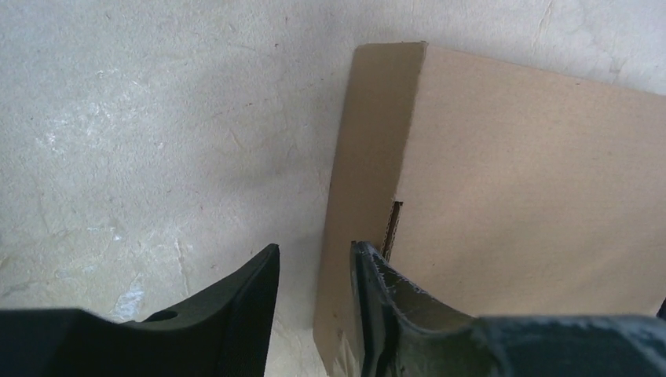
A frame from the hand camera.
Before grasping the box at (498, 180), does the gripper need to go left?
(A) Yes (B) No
B

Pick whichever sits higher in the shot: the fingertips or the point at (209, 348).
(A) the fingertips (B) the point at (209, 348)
A

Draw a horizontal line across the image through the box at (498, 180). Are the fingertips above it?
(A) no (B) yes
A

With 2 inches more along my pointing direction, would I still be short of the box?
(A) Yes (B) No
B

